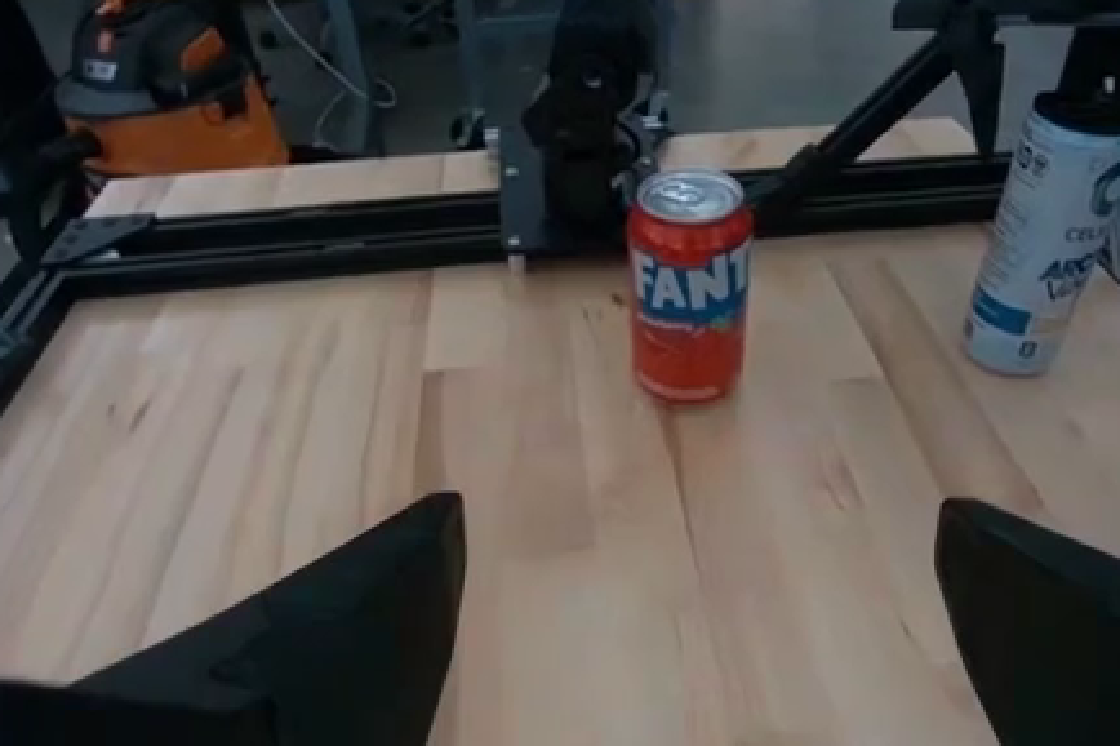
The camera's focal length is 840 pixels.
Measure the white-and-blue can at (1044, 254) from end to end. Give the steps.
Physical size ≈ 15.4 cm
Endpoints: (1008, 372), (1092, 104)
Apparent size = √((1092 - 1008)² + (372 - 104)²) = 281 px
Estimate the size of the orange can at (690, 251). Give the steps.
Physical size ≈ 12.6 cm
Endpoints: (690, 171), (690, 401)
Apparent size = 401 - 171 = 230 px
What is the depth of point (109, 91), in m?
1.952
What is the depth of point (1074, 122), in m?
0.410
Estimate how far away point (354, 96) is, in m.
2.956
